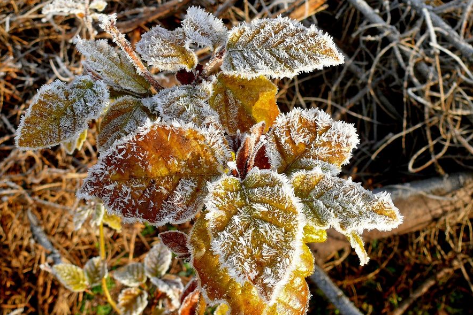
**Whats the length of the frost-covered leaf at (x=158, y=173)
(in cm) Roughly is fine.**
6 cm

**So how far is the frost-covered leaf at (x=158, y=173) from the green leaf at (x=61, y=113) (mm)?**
53 mm

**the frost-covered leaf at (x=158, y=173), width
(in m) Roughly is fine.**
0.04 m

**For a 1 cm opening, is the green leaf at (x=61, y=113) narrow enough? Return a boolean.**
False

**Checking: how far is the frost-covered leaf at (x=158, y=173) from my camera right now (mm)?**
197 mm

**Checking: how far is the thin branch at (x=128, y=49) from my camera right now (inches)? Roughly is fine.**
9 in

